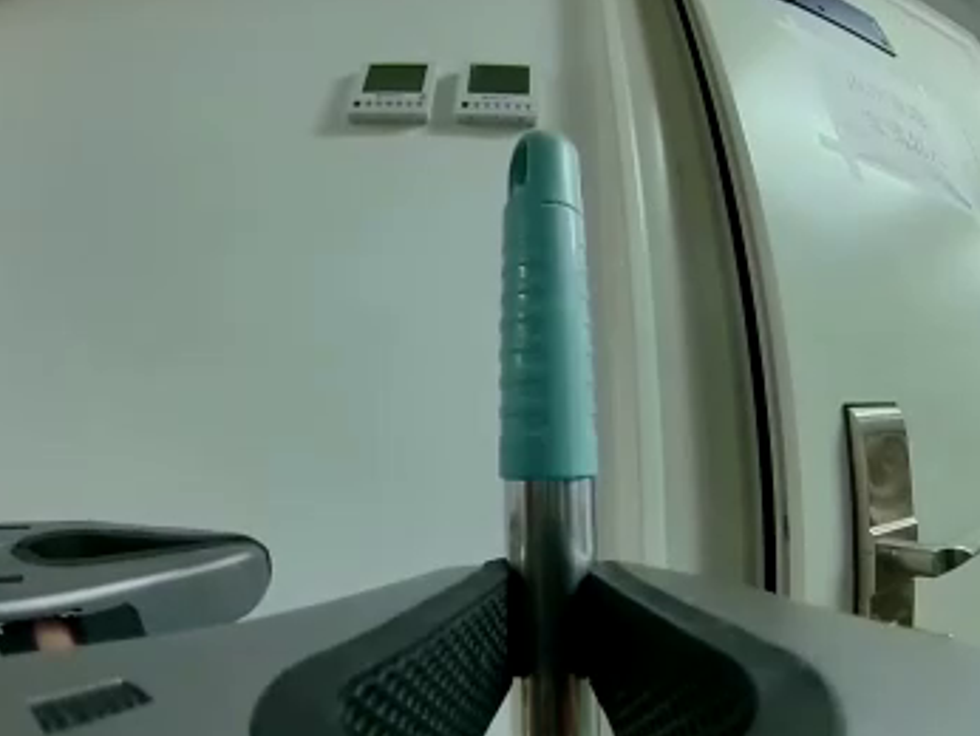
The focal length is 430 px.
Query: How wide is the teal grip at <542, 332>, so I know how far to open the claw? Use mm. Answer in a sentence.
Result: Width-wise, the teal grip at <542, 332> comes in at 22 millimeters.
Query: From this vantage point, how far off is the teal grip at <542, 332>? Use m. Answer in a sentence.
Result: The distance between the lens and the teal grip at <542, 332> is 0.107 meters.
